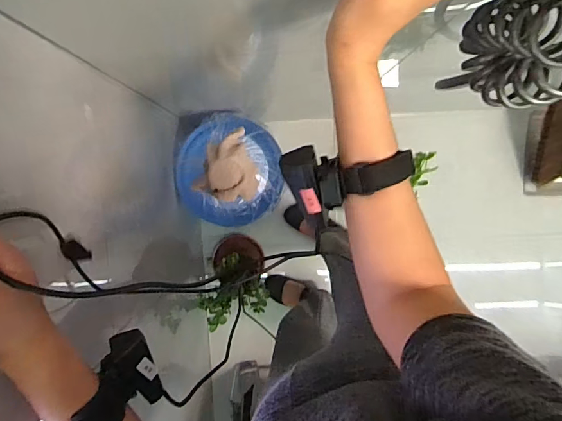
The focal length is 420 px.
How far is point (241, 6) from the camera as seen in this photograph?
2.537 ft

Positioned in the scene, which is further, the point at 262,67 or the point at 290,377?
the point at 262,67

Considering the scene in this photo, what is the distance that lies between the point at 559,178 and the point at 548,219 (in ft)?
0.683

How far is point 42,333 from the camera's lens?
314mm

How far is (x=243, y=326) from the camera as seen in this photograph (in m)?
1.465

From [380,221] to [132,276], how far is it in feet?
2.484

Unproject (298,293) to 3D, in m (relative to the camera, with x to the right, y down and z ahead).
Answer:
(0.053, 0.253, 1.302)

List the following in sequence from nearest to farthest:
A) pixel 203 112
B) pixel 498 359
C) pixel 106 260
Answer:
pixel 498 359
pixel 106 260
pixel 203 112

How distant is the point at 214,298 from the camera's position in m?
1.144

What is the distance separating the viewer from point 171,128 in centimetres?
95.1

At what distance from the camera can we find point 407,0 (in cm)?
29.0

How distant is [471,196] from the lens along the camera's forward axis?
4.734ft

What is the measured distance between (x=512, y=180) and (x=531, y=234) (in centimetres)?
19.7

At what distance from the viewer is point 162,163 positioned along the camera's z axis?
0.965 meters

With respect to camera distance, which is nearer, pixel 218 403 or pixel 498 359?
pixel 498 359

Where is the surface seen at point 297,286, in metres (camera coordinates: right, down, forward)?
(0.047, 0.233, 1.306)

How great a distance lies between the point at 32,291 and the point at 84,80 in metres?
0.355

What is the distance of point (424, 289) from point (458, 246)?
4.148 ft

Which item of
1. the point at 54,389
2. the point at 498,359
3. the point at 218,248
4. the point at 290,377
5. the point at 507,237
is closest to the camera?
the point at 498,359

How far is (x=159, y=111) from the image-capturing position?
0.895 m

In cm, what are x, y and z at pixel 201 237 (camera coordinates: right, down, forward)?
(-25.3, 8.6, 132.6)

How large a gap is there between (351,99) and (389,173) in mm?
68

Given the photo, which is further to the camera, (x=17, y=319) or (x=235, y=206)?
(x=235, y=206)
